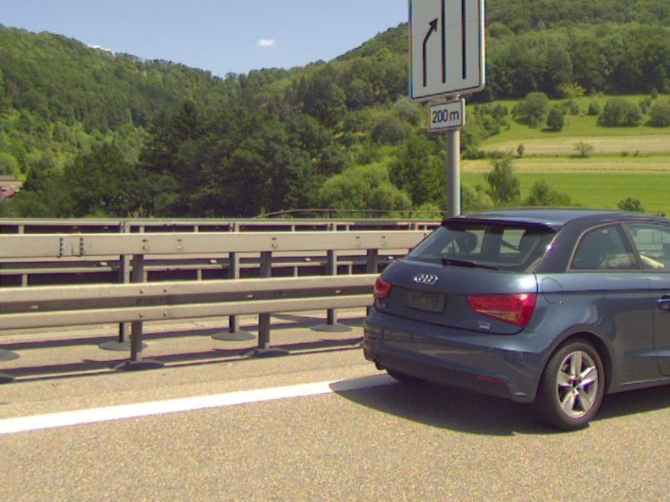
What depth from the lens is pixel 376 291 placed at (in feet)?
18.5

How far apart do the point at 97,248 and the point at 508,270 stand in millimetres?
3465

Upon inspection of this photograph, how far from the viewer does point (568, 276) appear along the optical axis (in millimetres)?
5709

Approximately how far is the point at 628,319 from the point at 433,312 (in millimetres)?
1543

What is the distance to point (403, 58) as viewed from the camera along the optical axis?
10.6 m

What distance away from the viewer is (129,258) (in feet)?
23.8

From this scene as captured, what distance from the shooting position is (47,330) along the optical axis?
871 centimetres

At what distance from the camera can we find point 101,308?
670 centimetres

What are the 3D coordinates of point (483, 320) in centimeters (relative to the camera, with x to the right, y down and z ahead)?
(88, 40, 519)

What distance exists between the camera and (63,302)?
21.6 feet

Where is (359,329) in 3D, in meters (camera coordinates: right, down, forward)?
(0.15, 0.49, 5.62)

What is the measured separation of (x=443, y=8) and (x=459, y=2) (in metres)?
0.25

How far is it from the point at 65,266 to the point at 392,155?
71.9 m

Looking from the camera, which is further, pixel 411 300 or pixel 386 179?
pixel 386 179

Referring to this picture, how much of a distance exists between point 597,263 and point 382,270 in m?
1.54

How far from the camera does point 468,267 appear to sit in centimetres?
530

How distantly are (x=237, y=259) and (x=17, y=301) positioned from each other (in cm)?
322

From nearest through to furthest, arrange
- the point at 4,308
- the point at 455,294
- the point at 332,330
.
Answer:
the point at 455,294
the point at 332,330
the point at 4,308

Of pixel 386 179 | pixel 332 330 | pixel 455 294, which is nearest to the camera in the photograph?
pixel 455 294

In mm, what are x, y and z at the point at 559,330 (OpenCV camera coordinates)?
(1454, 495, 5715)

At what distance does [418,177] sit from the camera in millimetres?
79714

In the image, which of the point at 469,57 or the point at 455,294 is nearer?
the point at 455,294
